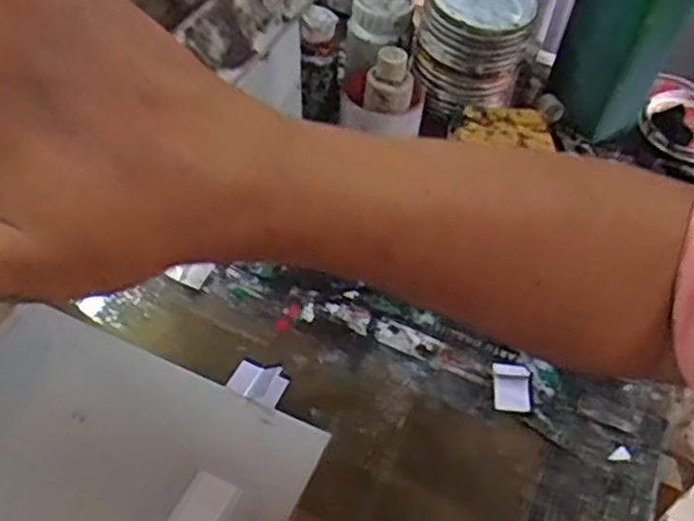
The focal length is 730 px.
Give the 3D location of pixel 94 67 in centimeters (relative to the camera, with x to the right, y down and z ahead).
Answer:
(-6.9, -5.3, 20.1)

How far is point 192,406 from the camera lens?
54.3 centimetres

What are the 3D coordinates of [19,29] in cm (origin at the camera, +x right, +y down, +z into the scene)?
(-8.3, -5.8, 18.4)

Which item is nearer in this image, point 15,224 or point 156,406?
point 15,224

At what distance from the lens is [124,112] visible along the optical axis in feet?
0.67

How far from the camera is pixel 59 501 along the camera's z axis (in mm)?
495

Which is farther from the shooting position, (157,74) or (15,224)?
(157,74)

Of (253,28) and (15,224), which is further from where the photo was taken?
(253,28)

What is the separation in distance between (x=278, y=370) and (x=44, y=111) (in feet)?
1.27

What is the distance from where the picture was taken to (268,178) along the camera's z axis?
228 millimetres

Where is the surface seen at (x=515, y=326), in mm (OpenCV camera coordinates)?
(73, 29, 317)

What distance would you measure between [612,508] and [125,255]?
1.415 ft

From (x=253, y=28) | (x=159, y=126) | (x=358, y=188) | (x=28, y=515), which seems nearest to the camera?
(x=159, y=126)

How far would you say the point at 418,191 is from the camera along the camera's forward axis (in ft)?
0.85

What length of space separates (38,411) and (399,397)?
0.851ft

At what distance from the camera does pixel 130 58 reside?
0.700 feet

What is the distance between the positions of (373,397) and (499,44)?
1.112 feet

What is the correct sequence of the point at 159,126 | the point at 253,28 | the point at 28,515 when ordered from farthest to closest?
1. the point at 28,515
2. the point at 253,28
3. the point at 159,126

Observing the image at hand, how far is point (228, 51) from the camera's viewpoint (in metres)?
0.29

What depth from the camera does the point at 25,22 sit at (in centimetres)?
18.7

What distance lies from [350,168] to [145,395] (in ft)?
1.15

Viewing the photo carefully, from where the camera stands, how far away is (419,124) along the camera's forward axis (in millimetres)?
685

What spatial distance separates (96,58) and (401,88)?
49.5 centimetres
